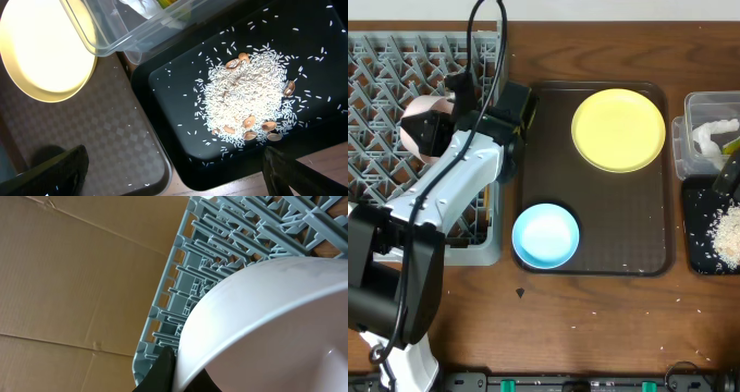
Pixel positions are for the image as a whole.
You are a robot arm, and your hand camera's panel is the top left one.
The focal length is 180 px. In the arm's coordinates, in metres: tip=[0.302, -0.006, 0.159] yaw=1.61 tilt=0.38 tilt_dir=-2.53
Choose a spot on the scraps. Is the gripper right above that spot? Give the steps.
Scraps: pixel (250, 98)
Going straight down, the gripper lands at: (197, 108)
Offset right in the image ≈ 0.071 m
Offset up in the image ≈ 0.017 m
Image right, in the arm's axes = (cos(yaw), sin(yaw)) = (cos(1.61), sin(1.61)) = (-0.039, 0.999)
Image up, in the arm's axes = (-sin(yaw), cos(yaw)) = (-0.999, -0.039)
Move = offset right × image right + offset up × image up = 0.071 × (-0.039, 0.999) + 0.017 × (-0.999, -0.039) = (-0.020, 0.070) m
Target = tip + move = (0.302, -0.006) + (-0.020, 0.070) = (0.282, 0.064) m
Length of the move = √((-0.020)² + 0.070²) = 0.073 m
Lined up (within 0.02 m)? 0.073 ≥ 0.02, so no
